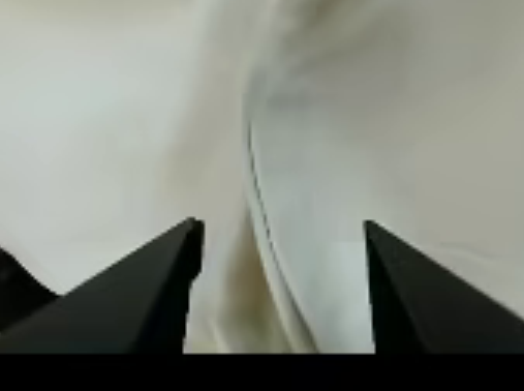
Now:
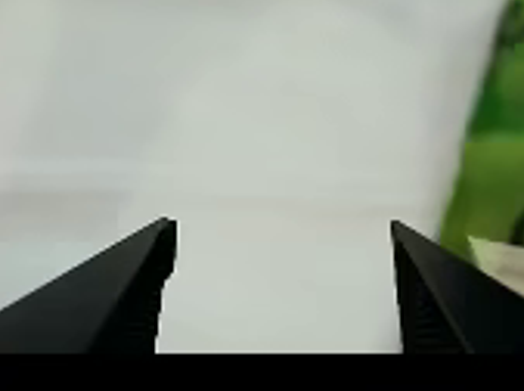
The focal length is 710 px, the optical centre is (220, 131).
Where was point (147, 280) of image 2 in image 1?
on the gripper
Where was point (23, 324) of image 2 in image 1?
on the gripper
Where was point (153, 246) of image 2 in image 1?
on the gripper
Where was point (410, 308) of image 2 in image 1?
on the gripper
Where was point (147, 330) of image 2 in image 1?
on the gripper
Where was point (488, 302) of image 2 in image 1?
on the gripper
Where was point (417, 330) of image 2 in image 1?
on the gripper
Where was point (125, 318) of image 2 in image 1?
on the gripper
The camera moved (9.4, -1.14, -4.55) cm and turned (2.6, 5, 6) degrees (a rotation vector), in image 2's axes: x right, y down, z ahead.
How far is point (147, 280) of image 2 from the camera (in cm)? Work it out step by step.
Match in image 1: it moves with the camera, so can't triangulate
Depth by eye ≈ 14.4 cm
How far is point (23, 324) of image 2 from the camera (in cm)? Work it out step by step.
Match in image 1: it moves with the camera, so can't triangulate
Depth by eye ≈ 11.1 cm
